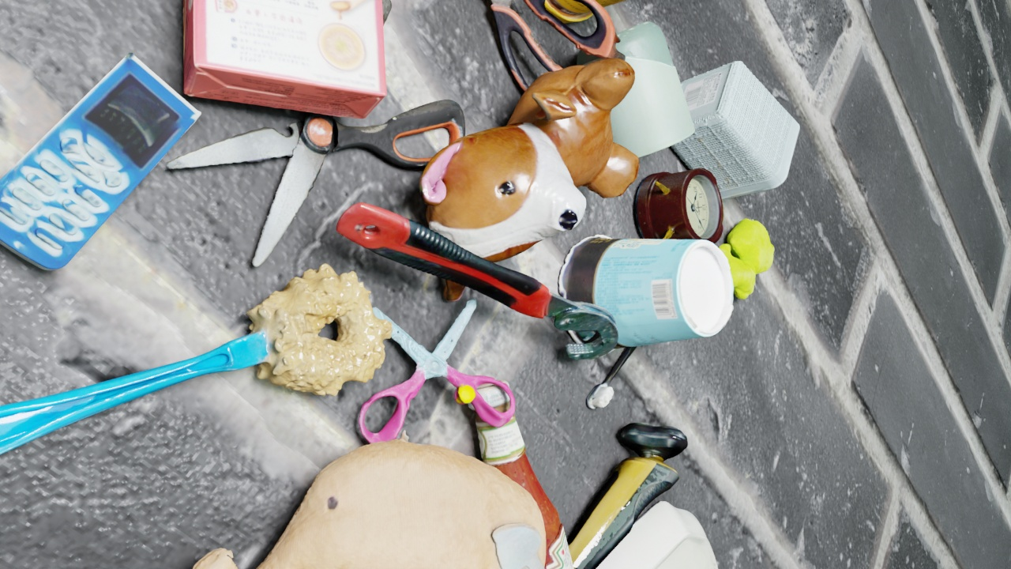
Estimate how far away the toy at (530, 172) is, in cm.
54.6
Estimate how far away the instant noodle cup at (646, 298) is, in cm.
62.7
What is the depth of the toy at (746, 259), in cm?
81.7
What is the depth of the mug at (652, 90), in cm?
65.6
